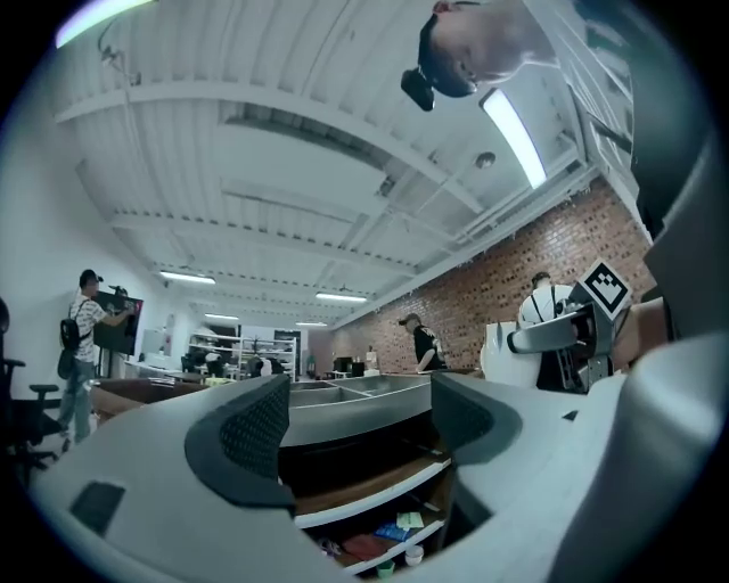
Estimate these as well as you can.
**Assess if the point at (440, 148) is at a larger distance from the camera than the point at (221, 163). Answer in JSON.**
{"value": true}

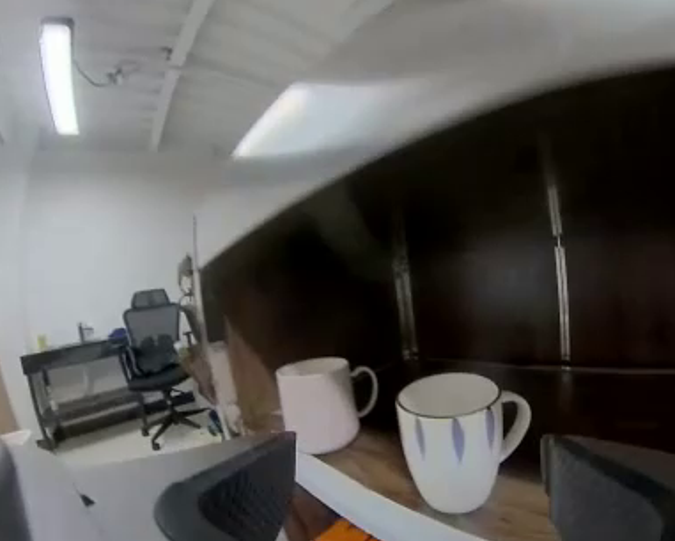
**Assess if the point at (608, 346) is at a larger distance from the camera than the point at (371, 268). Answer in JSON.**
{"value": false}

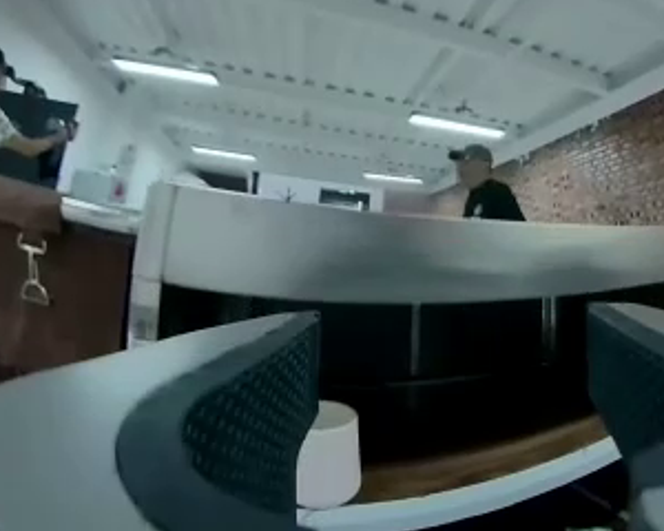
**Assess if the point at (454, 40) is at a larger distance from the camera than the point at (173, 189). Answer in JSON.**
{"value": true}

